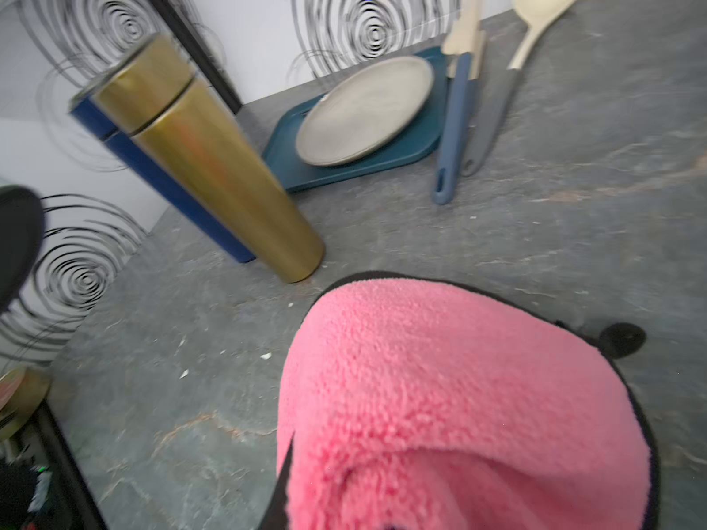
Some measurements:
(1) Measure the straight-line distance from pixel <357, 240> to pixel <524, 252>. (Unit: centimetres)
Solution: 15.1
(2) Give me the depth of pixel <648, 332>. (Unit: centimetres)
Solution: 18.3
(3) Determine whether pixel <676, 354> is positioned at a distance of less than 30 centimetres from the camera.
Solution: Yes
